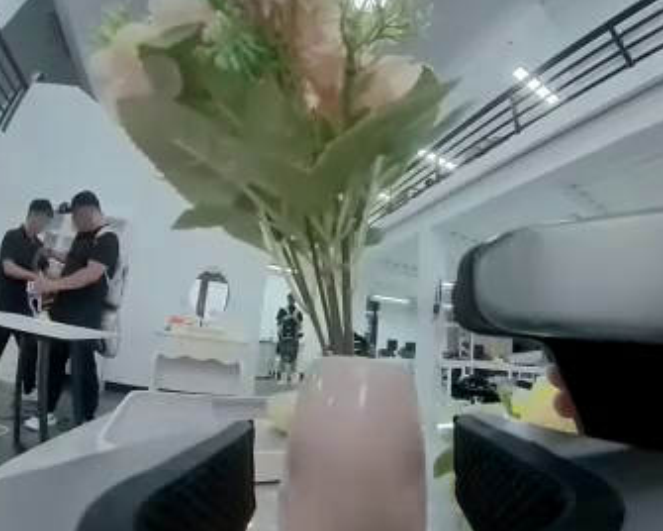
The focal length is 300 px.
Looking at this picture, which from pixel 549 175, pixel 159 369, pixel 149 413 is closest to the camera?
pixel 149 413

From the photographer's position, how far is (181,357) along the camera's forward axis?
2.867 m

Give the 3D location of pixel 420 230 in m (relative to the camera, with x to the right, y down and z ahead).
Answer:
(1.097, -0.435, 3.561)

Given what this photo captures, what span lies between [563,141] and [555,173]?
26.2cm

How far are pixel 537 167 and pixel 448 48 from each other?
2639 mm

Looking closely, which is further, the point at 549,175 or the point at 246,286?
the point at 246,286

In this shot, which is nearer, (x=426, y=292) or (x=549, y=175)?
(x=549, y=175)

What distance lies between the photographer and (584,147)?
64.55 inches

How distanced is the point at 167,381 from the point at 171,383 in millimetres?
46

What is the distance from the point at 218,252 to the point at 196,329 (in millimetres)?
913

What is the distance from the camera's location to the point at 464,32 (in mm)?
3155

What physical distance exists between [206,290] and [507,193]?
10.545 feet

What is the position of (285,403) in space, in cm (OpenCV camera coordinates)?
(-6.0, 17.4, 35.6)

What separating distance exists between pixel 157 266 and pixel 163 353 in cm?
93.7

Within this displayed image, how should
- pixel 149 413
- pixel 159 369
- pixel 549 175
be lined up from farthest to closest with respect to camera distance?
pixel 159 369 → pixel 549 175 → pixel 149 413

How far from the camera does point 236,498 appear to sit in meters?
0.090

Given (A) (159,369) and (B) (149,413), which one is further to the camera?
(A) (159,369)

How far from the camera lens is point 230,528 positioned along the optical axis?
0.282 feet

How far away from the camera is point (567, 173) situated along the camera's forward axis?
192.4 cm

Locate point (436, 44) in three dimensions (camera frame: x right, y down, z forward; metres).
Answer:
(1.394, -3.096, 3.454)

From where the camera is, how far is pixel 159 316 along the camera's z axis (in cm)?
293.2

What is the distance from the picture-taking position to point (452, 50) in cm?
345.8

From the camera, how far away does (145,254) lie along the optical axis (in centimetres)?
298.1
